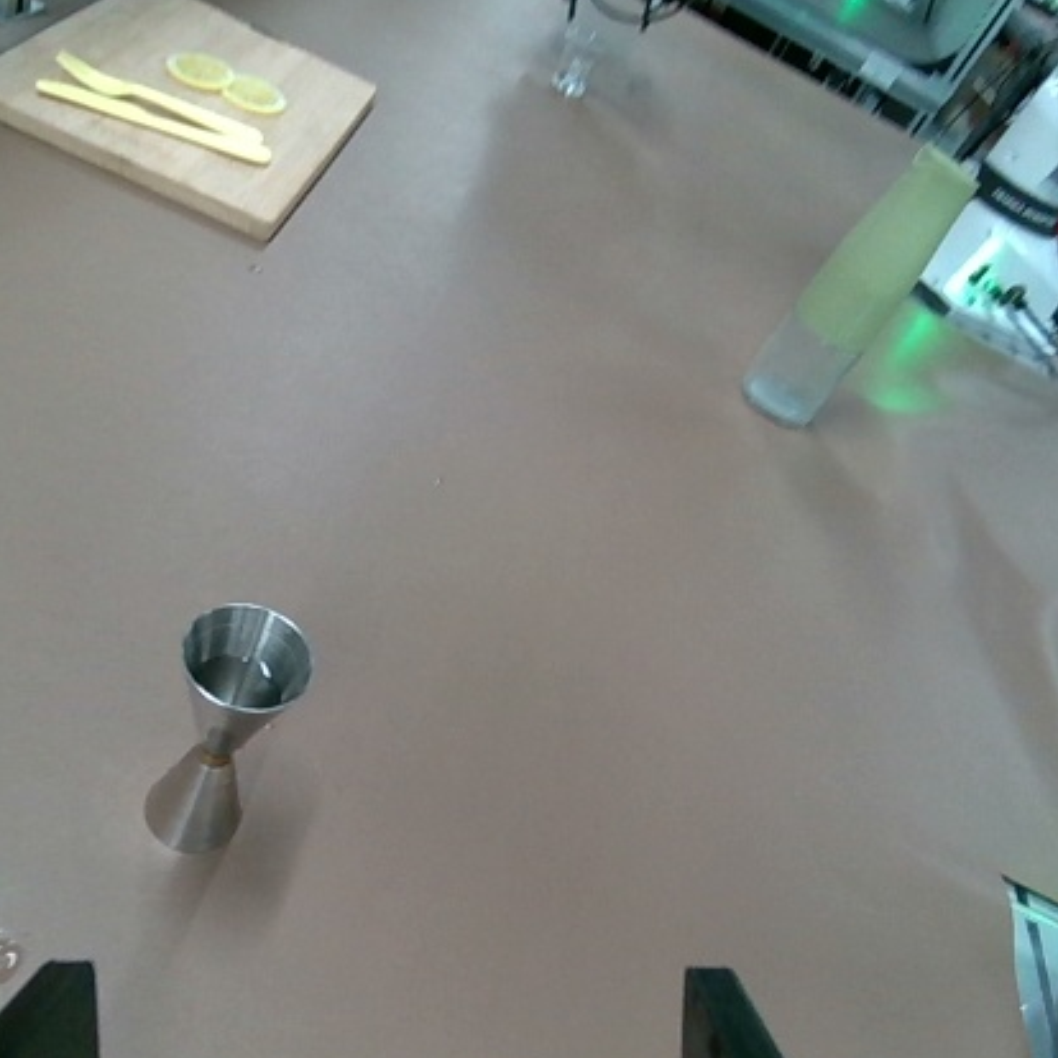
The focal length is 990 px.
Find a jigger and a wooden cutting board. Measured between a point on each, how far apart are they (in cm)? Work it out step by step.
Jigger: at (246, 658), depth ≈ 36.8 cm
Wooden cutting board: at (136, 26), depth ≈ 85.5 cm
Offset in the image plane ≈ 56.4 cm
Depth offset = 85.5 − 36.8 = 48.7 cm
Total distance = √(offset in the image plane² + depth offset²) = √(56.4² + 48.7²) = 74.5 cm
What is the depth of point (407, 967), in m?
0.42
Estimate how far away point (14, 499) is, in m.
0.51
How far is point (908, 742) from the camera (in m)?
0.65
